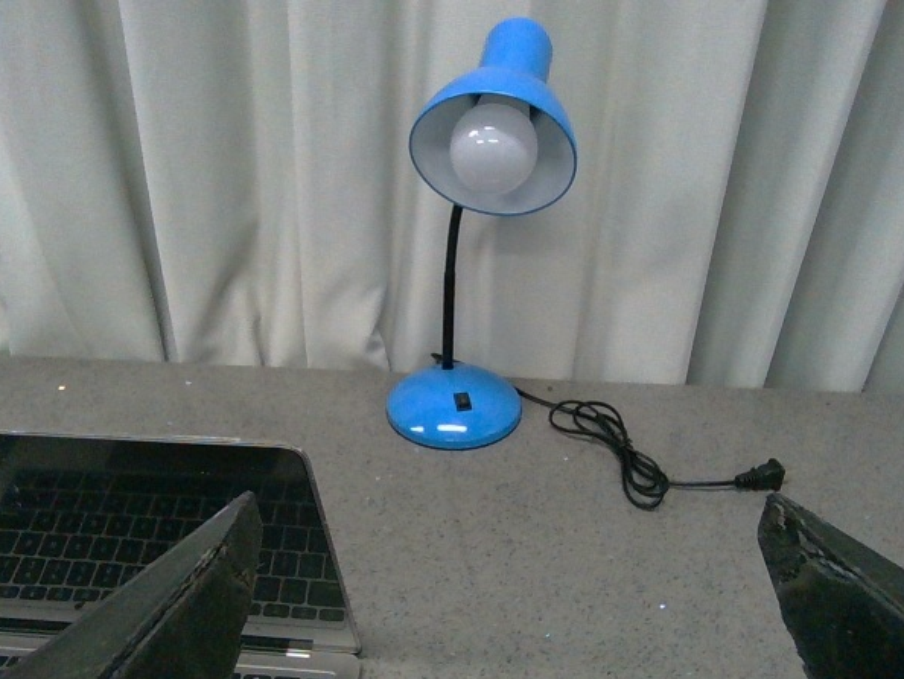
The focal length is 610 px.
Looking down the gripper's axis, the fingertips are behind the blue desk lamp by 334mm.
